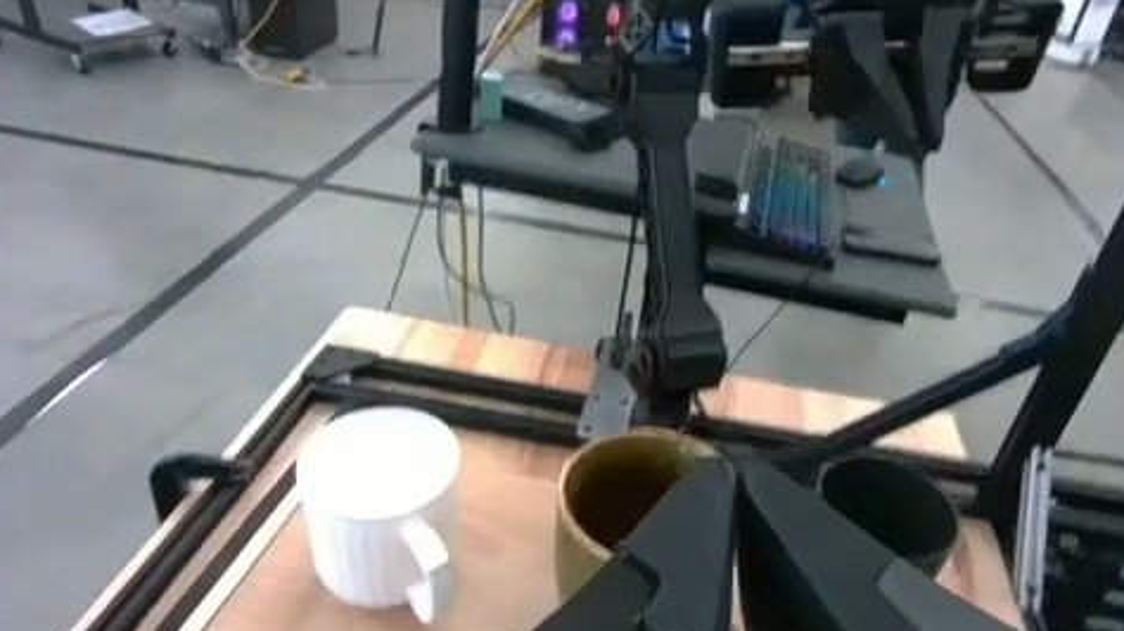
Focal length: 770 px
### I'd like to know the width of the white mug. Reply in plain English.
Around 3.1 in, I'd say.

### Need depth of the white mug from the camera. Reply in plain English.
17.0 in from the camera.

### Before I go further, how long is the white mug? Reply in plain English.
4.4 in, roughly.

